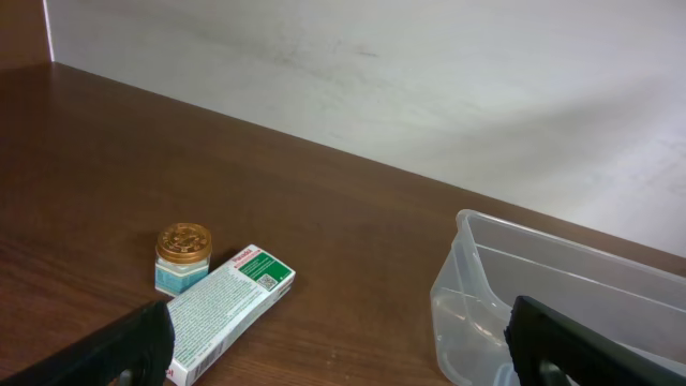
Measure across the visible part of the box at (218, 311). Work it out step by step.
Real size ≈ 5.0 cm
Opposite edges: (194, 286), (240, 334)
Size in pixels = √((240 - 194)² + (334 - 286)²) = 66 px
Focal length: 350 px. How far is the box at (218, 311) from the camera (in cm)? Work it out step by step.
Depth = focal length × real size / size in pixels = 350 × 5.0 / 66 = 26.5 cm
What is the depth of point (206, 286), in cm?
26.3
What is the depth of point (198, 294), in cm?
25.5
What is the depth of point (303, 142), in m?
0.621
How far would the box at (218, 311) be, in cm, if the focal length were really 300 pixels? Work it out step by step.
Depth = focal length × real size / size in pixels = 300 × 5.0 / 66 = 22.7 cm
